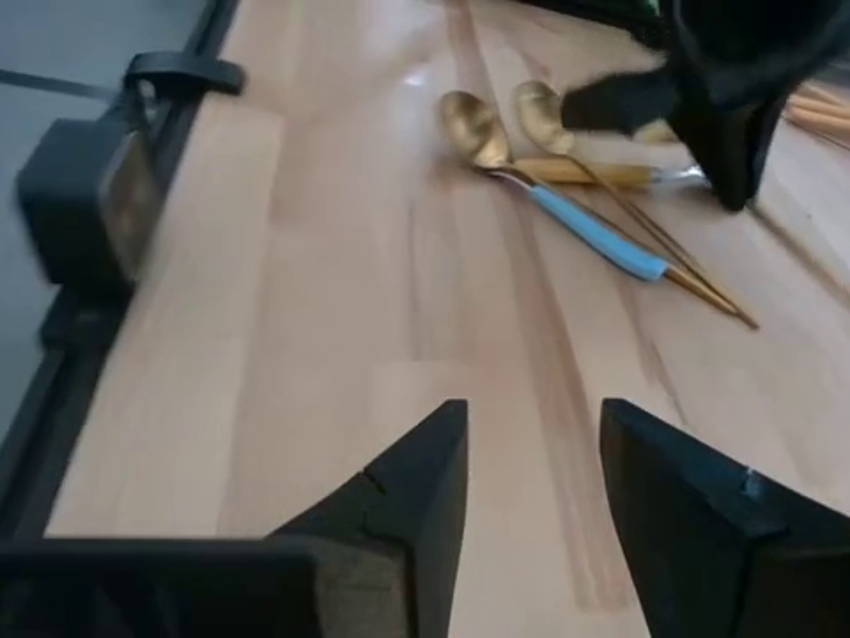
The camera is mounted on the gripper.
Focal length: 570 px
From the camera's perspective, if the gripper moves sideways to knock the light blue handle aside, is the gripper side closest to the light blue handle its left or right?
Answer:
right
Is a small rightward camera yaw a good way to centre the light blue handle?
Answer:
yes
